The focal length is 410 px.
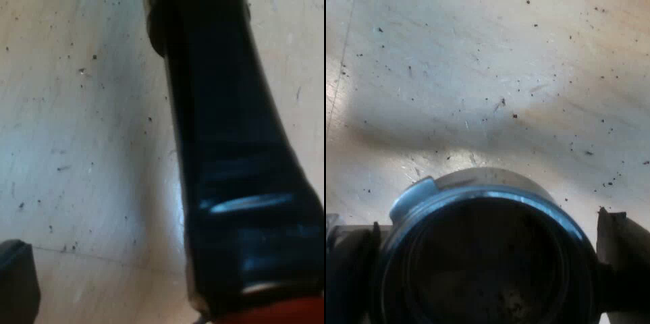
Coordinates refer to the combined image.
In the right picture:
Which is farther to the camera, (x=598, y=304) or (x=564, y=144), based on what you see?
(x=564, y=144)

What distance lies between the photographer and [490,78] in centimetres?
21.9

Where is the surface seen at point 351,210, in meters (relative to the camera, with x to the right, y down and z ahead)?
(-0.084, 0.030, 0.254)

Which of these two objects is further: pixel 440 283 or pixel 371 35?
pixel 371 35

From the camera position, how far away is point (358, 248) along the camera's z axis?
0.095 m

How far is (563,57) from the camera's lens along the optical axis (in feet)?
0.686

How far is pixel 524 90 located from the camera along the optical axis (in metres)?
0.216

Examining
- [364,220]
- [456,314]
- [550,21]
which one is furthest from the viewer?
[364,220]

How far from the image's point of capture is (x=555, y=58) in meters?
0.210

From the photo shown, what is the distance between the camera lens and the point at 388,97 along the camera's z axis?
233 millimetres

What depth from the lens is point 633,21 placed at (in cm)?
19.9

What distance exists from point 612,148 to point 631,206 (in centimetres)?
3.2

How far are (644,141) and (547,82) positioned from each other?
5.7 centimetres

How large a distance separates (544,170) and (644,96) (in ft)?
0.203

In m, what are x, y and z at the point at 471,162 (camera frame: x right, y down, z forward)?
(-0.009, 0.000, 0.231)

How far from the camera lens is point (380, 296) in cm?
10.0

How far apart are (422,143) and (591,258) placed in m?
0.147

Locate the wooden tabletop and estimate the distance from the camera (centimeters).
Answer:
(497, 87), 21.9 centimeters
